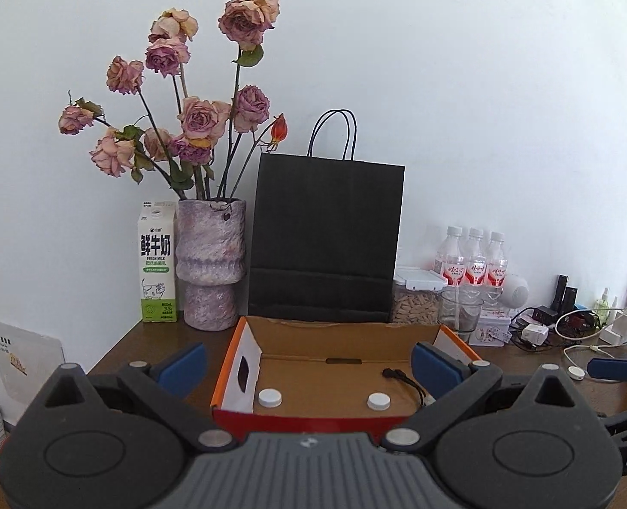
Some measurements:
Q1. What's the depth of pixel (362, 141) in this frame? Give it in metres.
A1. 0.626 metres

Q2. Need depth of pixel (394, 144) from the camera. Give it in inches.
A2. 24.8 inches

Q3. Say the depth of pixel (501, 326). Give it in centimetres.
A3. 56.5 centimetres

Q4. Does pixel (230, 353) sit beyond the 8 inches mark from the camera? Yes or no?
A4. yes

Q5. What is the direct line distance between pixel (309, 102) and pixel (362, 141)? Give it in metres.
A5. 0.136 metres

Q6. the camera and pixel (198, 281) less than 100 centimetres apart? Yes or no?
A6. yes

